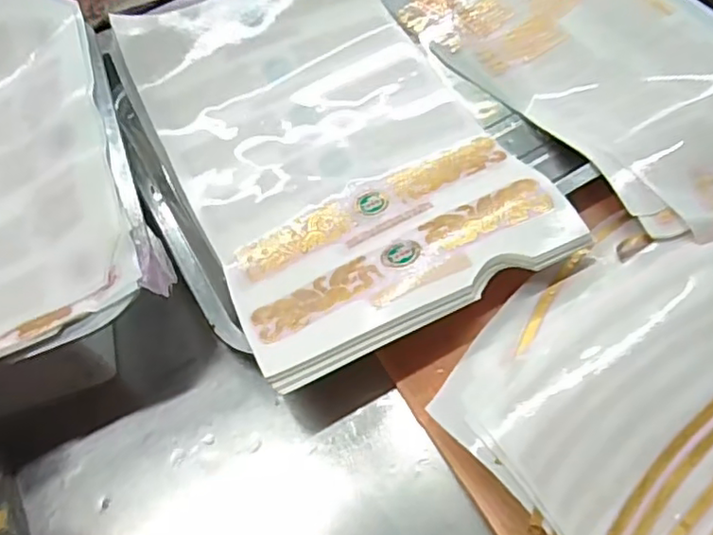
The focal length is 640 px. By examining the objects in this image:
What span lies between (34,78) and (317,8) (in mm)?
198

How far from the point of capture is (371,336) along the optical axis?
1.030 feet

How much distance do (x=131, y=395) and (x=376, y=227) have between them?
0.566 ft

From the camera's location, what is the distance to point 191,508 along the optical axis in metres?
0.314

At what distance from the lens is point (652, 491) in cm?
28.1

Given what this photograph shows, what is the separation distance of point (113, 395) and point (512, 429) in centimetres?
22.3

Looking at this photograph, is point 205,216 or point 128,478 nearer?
point 128,478

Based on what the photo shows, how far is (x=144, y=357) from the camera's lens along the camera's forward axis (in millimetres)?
372

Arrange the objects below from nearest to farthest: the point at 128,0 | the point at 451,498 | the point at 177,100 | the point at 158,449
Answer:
the point at 451,498 → the point at 158,449 → the point at 177,100 → the point at 128,0

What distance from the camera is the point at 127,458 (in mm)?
333

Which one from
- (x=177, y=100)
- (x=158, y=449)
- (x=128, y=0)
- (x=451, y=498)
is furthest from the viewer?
(x=128, y=0)

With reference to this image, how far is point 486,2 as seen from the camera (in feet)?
1.568

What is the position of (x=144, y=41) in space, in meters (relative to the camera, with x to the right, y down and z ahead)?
(-0.147, -0.156, 0.452)

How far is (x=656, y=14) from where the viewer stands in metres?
0.425

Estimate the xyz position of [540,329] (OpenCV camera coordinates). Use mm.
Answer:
(95, 32, 328)

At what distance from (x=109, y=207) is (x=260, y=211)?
3.68 inches

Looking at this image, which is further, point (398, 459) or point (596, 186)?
point (596, 186)

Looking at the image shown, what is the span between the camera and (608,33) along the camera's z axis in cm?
43.1

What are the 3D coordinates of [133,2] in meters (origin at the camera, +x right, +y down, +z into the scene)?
(-0.168, -0.199, 0.493)

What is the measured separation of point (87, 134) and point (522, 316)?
264 mm

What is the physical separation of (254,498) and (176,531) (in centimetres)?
4.1

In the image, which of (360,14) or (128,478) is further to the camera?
(360,14)

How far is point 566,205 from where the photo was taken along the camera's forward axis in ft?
1.145
